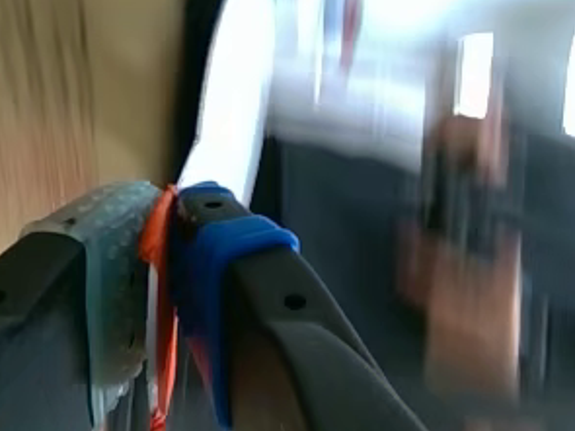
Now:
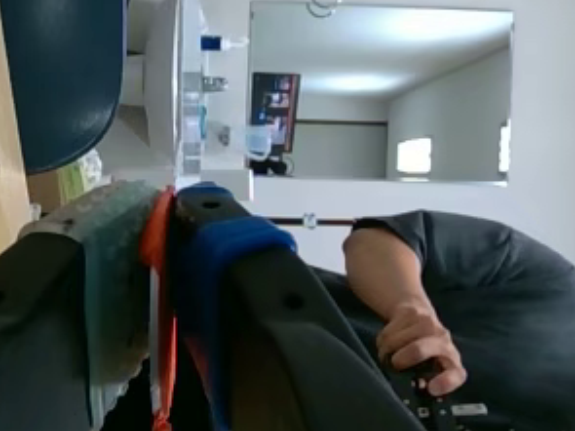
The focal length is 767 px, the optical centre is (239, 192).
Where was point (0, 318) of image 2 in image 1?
on the gripper
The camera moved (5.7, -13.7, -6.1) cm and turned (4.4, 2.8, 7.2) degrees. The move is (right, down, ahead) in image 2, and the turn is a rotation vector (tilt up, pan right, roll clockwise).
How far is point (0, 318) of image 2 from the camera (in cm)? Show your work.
Same point in image 1: it moves with the camera, so can't triangulate
Depth by eye: about 8.5 cm
